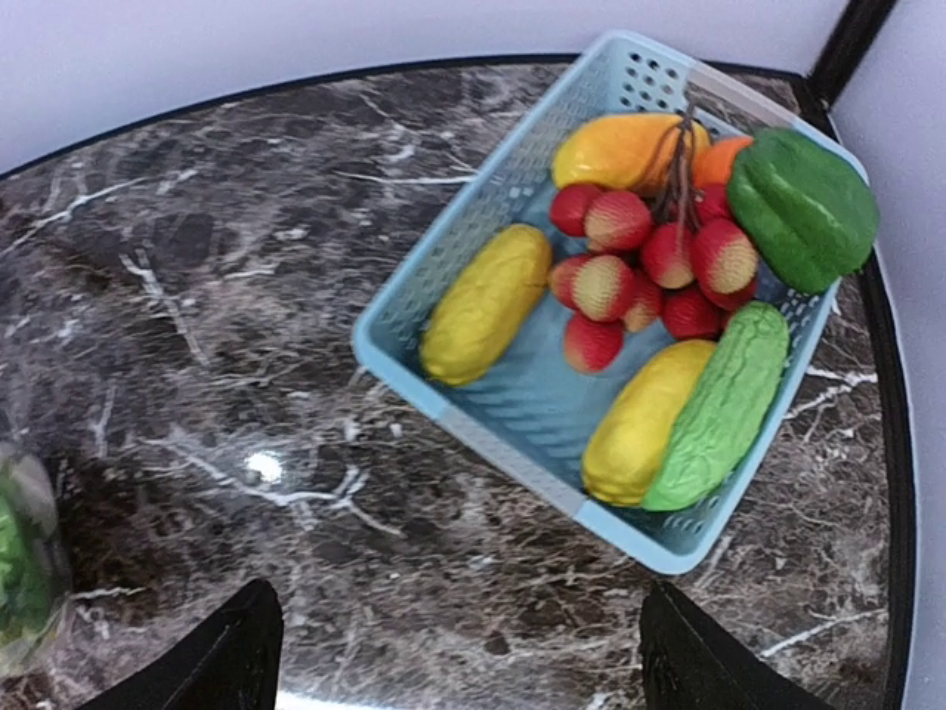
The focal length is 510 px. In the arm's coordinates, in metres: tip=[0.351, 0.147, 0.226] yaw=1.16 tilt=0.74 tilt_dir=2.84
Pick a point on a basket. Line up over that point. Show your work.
Basket: at (529, 417)
Going straight down, the gripper lands at: (498, 539)
Error right in the picture ≈ 0.021 m
Error up in the picture ≈ 0.076 m
Picture right, in the arm's axes = (cos(yaw), sin(yaw)) = (cos(1.16), sin(1.16)) = (0.399, 0.917)
Picture up, in the arm's axes = (-sin(yaw), cos(yaw)) = (-0.917, 0.399)
Move = error right × picture right + error up × picture up = 0.021 × (0.399, 0.917) + 0.076 × (-0.917, 0.399) = (-0.061, 0.050) m
Goal = tip + move = (0.351, 0.147) + (-0.061, 0.050) = (0.290, 0.197) m
Length of the move = √((-0.061)² + 0.050²) = 0.079 m
Lined up before moving (within 0.02 m)? 0.079 ≥ 0.02, so no
